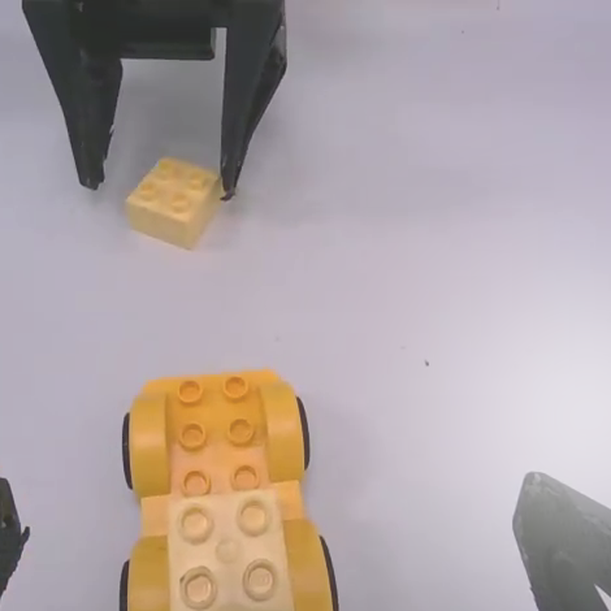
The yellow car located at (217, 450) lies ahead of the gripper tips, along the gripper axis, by 6 cm.
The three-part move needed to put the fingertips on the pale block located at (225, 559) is 1 cm to the left, 4 cm down and 2 cm forward.
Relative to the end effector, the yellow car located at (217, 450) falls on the left.
